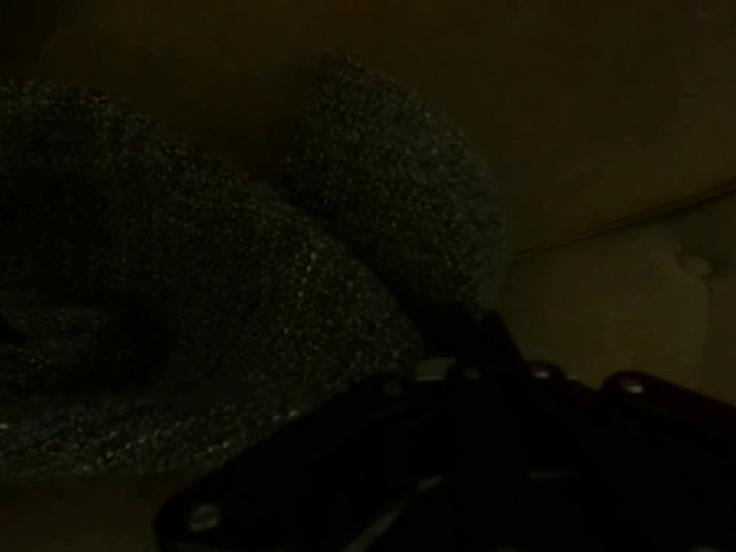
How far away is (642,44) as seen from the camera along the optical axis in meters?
0.28

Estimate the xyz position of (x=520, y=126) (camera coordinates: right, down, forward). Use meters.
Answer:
(0.078, -0.076, 0.285)

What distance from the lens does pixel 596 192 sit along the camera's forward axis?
1.035 ft

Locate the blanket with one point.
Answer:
[248,290]

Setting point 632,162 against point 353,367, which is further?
point 632,162

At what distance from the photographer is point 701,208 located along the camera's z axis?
34.0 cm

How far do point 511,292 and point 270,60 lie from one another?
0.19m

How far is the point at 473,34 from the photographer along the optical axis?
25.8cm

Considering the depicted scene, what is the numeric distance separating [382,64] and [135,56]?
105 millimetres

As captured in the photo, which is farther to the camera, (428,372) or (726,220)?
(726,220)

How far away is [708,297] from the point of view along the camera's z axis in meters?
0.33

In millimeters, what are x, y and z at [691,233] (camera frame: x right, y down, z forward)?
(199, -26, 343)

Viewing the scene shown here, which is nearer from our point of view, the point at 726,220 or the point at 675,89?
the point at 675,89

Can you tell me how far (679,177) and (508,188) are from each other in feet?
0.35

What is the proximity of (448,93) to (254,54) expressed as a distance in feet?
0.30

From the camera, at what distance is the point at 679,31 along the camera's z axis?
27.7cm

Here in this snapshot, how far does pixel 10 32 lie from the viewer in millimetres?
224

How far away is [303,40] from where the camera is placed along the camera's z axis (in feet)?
0.80
